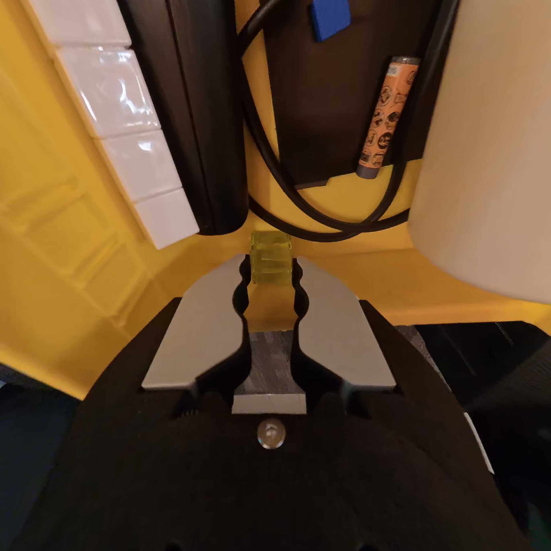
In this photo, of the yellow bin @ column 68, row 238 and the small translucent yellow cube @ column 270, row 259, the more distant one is the small translucent yellow cube.
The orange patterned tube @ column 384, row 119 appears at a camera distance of 95 mm.
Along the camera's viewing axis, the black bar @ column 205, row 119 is 86 mm out.
